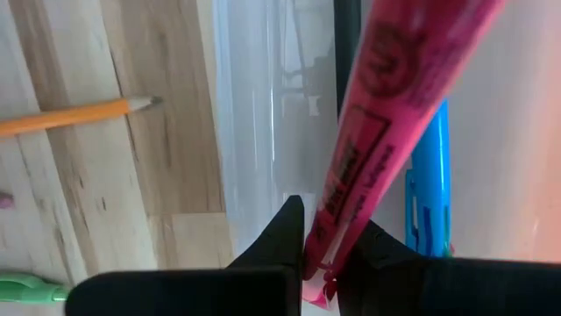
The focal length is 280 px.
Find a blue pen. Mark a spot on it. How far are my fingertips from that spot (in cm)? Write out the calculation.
Where the fingertips would meet: pixel (313, 206), depth ≈ 10.9 cm
Blue pen: pixel (429, 189), depth ≈ 10.5 cm
Ahead = object depth − fingertip depth = 10.5 − 10.9 = -0.4 cm
Right of the fingertips ≈ 4.3 cm
Down from the fingertips ≈ -0.7 cm
Straight-line distance = √(ahead² + right² + down²) = √((-0.4)² + 4.3² + (-0.7)²) = 4.4 cm
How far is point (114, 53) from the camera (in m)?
0.127
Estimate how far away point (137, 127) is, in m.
0.135
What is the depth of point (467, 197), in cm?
12.5
